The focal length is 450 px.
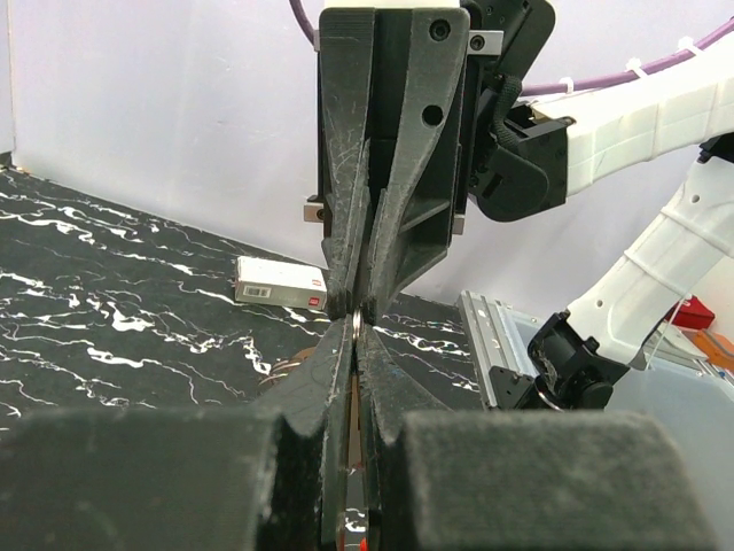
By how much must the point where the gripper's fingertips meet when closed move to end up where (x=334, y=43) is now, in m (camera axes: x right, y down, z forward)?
(-0.008, -0.109, 0.022)

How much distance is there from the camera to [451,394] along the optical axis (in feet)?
1.760

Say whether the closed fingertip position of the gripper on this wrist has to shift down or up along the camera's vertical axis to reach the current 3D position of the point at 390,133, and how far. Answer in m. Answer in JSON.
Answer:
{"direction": "up", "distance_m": 0.077}

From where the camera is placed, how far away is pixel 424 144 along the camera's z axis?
0.164 metres

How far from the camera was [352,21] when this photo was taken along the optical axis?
0.170 metres

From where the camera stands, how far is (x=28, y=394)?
366 mm

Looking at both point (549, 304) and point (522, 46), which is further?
point (549, 304)

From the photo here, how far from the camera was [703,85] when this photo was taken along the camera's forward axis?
302 mm

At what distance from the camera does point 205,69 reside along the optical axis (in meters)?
0.610

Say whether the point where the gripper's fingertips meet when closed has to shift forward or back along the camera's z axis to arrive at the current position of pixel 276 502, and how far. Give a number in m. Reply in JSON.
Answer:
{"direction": "back", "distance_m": 0.112}

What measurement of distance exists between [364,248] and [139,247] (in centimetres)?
51.7

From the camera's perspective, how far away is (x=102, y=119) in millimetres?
653

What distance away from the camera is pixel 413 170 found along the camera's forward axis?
16.2 centimetres

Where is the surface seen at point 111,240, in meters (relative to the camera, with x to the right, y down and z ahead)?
(-0.320, -0.049, 0.579)

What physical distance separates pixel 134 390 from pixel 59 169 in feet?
1.586

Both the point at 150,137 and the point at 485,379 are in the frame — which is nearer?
the point at 485,379

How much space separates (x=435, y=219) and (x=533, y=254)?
0.592 metres

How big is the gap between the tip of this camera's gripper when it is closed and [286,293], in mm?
431

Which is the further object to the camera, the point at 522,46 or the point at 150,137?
the point at 150,137

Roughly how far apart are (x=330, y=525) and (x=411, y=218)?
0.125 metres

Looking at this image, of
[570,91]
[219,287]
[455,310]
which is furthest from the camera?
[455,310]

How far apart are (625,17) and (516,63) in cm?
42.1

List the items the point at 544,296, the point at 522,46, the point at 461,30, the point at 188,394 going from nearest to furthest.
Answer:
the point at 461,30, the point at 522,46, the point at 188,394, the point at 544,296

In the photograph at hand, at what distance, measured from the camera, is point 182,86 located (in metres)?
0.622

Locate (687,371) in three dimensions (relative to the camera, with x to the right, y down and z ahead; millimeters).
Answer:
(598, 169, 808)

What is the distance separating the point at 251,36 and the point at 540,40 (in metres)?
0.450

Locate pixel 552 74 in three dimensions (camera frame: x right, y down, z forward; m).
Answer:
(0.256, -0.270, 0.589)
